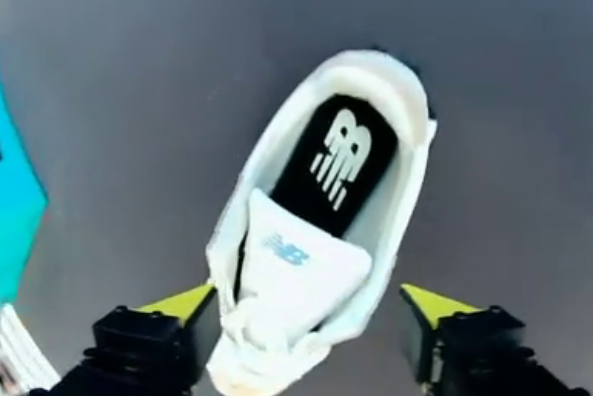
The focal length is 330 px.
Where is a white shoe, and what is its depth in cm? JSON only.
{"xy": [318, 211], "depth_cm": 21.0}
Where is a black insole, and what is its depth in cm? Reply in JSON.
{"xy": [341, 157], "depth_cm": 20.5}
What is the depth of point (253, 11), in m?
0.250
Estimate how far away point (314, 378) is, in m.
0.264
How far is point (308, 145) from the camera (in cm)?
20.6
